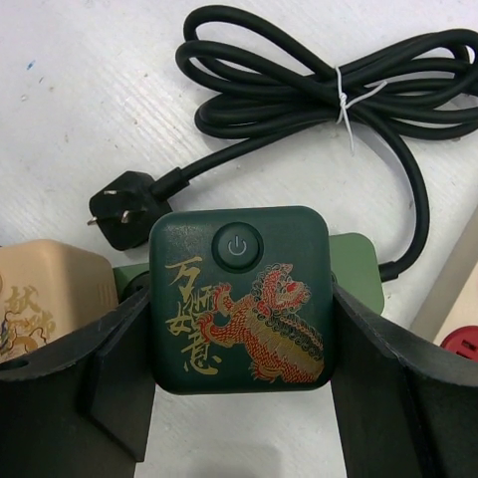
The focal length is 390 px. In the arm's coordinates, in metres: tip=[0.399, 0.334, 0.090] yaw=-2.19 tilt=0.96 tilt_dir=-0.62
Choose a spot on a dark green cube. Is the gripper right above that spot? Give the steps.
Dark green cube: at (242, 276)
Going straight down, the gripper lands at: (243, 292)
Gap right in the picture ~ 0.000 m
Gap up in the picture ~ 0.006 m
Picture right, in the arm's axes = (cos(yaw), sin(yaw)) = (cos(-2.19), sin(-2.19)) = (-0.580, -0.814)
Picture up, in the arm's axes = (-sin(yaw), cos(yaw)) = (0.814, -0.580)
Move = gap right * picture right + gap up * picture up = 0.000 * (-0.580, -0.814) + 0.006 * (0.814, -0.580) = (0.005, -0.003) m
New position = tip + move = (0.399, 0.334) + (0.005, -0.003) = (0.404, 0.331) m
Distance to move = sqrt(0.005**2 + (-0.003)**2) = 0.006 m
Lined up (within 0.02 m)? 0.006 < 0.02, so yes
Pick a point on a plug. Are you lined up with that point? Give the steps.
Plug: at (126, 208)
Going straight down, the gripper lands at: (243, 292)
Gap right in the picture ~ -0.058 m
Gap up in the picture ~ 0.040 m
Picture right, in the arm's axes = (cos(yaw), sin(yaw)) = (cos(-2.19), sin(-2.19)) = (-0.580, -0.814)
Picture up, in the arm's axes = (-sin(yaw), cos(yaw)) = (0.814, -0.580)
Move = gap right * picture right + gap up * picture up = -0.058 * (-0.580, -0.814) + 0.040 * (0.814, -0.580) = (0.066, 0.024) m
New position = tip + move = (0.399, 0.334) + (0.066, 0.024) = (0.465, 0.358) m
Distance to move = sqrt(0.066**2 + 0.024**2) = 0.070 m
Lined up (within 0.02 m)? 0.070 >= 0.02, so no
